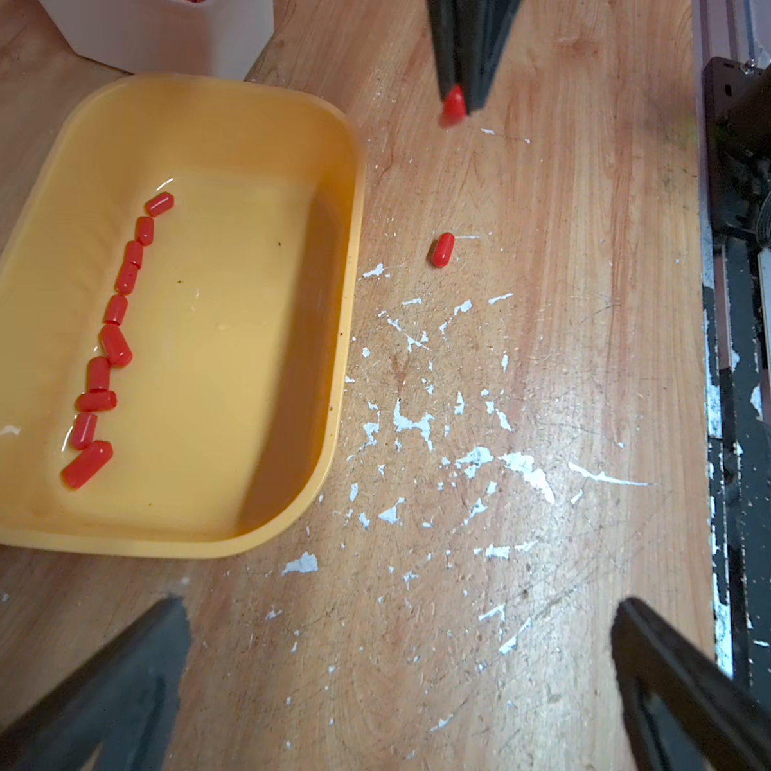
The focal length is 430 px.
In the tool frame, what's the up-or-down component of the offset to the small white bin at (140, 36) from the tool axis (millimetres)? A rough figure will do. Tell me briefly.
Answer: Roughly 150 millimetres up.
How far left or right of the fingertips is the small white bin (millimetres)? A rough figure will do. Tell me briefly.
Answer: Probably 177 millimetres to the left.
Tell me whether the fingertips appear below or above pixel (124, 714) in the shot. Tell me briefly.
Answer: In the shot, the fingertips are above pixel (124, 714).
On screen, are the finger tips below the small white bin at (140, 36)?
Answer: Yes.
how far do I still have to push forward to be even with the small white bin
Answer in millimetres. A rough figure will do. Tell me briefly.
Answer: 310 millimetres more.
